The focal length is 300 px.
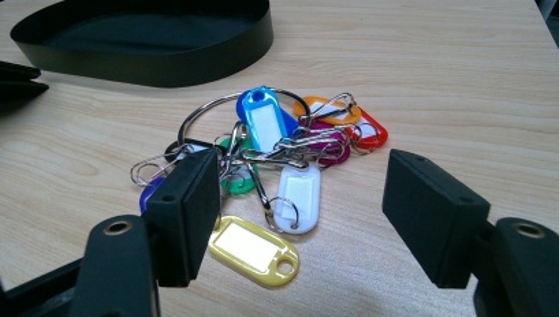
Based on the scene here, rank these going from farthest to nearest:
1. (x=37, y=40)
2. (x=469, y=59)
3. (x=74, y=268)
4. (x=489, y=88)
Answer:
(x=37, y=40), (x=469, y=59), (x=489, y=88), (x=74, y=268)

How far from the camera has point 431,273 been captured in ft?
0.245

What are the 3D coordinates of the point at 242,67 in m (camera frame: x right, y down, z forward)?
(-0.032, -0.078, 0.256)

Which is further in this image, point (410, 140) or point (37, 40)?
point (37, 40)

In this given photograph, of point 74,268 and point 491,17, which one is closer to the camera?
point 74,268

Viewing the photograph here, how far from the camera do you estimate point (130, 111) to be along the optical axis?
232 mm

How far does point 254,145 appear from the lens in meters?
0.175

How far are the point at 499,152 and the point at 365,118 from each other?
75 mm

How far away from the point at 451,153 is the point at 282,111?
0.099 meters

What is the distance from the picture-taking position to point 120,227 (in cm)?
6.8

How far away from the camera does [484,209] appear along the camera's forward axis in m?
0.065

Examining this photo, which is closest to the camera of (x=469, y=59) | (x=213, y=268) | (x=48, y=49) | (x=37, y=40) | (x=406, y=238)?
(x=406, y=238)

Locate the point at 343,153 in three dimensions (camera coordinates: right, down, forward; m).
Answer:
(0.036, -0.003, 0.168)

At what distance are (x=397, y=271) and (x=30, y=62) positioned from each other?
0.384 metres

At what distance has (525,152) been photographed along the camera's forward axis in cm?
16.1

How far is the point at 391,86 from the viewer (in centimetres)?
21.7

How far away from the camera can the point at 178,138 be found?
19.7 cm

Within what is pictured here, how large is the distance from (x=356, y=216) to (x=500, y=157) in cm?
8.9

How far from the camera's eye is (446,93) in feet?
0.669

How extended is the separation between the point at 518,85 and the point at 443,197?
0.192 metres

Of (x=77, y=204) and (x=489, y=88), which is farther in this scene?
(x=489, y=88)

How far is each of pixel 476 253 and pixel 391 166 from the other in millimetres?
34

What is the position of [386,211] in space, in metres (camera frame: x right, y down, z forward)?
(0.035, 0.017, 0.098)
